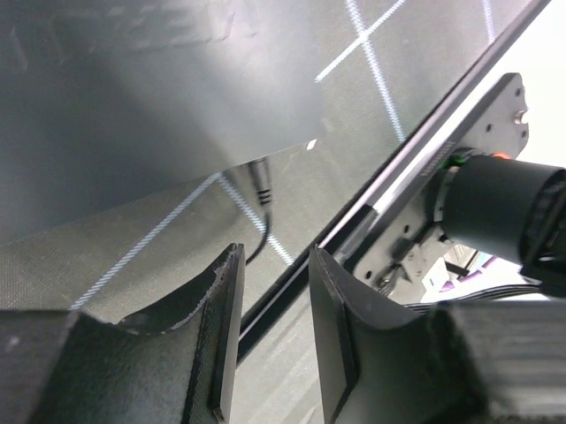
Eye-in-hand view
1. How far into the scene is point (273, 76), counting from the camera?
~12.9 cm.
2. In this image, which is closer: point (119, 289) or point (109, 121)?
Point (109, 121).
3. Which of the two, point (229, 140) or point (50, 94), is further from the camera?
Point (229, 140).
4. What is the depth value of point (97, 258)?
~13.6 cm.
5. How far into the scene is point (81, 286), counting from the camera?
~13.6 cm.
